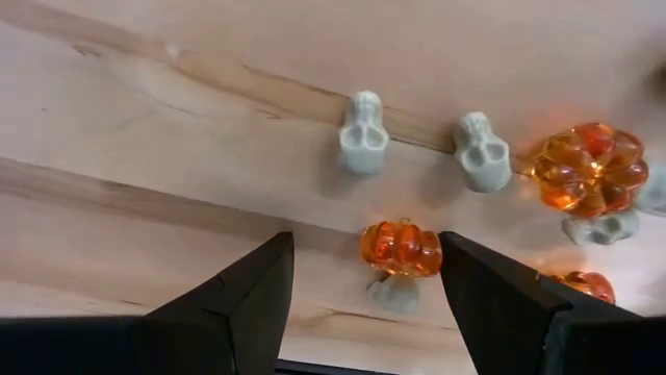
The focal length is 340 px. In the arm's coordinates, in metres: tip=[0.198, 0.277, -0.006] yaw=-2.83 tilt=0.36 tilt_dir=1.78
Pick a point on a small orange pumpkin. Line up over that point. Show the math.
Small orange pumpkin: pixel (401, 248)
Going straight down, the gripper lands at: (371, 244)
Error right in the picture: about 0.007 m
Error up in the picture: about 0.010 m
Picture right, in the arm's axes = (cos(yaw), sin(yaw)) = (cos(-2.83), sin(-2.83)) = (-0.952, -0.307)
Picture up, in the arm's axes = (-sin(yaw), cos(yaw)) = (0.307, -0.952)
Move = error right * picture right + error up * picture up = 0.007 * (-0.952, -0.307) + 0.010 * (0.307, -0.952) = (-0.004, -0.012) m
Goal = tip + move = (0.198, 0.277) + (-0.004, -0.012) = (0.194, 0.265) m
Distance to move = sqrt((-0.004)^2 + (-0.012)^2) = 0.013 m
Lined up before moving (within 0.02 m)? 0.013 < 0.02, so yes
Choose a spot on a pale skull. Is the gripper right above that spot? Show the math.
Pale skull: pixel (393, 294)
Going straight down, the gripper lands at: (371, 244)
Error right in the picture: about 0.008 m
Error up in the picture: about -0.020 m
Picture right, in the arm's axes = (cos(yaw), sin(yaw)) = (cos(-2.83), sin(-2.83)) = (-0.952, -0.307)
Picture up, in the arm's axes = (-sin(yaw), cos(yaw)) = (0.307, -0.952)
Move = error right * picture right + error up * picture up = 0.008 * (-0.952, -0.307) + (-0.020) * (0.307, -0.952) = (-0.014, 0.017) m
Goal = tip + move = (0.198, 0.277) + (-0.014, 0.017) = (0.184, 0.294) m
Distance to move = sqrt((-0.014)^2 + 0.017^2) = 0.022 m
Lined up (within 0.02 m)? 0.022 >= 0.02, so no
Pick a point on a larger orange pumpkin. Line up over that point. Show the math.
Larger orange pumpkin: pixel (589, 166)
Going straight down, the gripper lands at: (371, 244)
Error right in the picture: about 0.046 m
Error up in the picture: about 0.040 m
Picture right, in the arm's axes = (cos(yaw), sin(yaw)) = (cos(-2.83), sin(-2.83)) = (-0.952, -0.307)
Picture up, in the arm's axes = (-sin(yaw), cos(yaw)) = (0.307, -0.952)
Move = error right * picture right + error up * picture up = 0.046 * (-0.952, -0.307) + 0.040 * (0.307, -0.952) = (-0.032, -0.052) m
Goal = tip + move = (0.198, 0.277) + (-0.032, -0.052) = (0.166, 0.225) m
Distance to move = sqrt((-0.032)^2 + (-0.052)^2) = 0.061 m
Lined up before moving (within 0.02 m)? 0.061 >= 0.02, so no
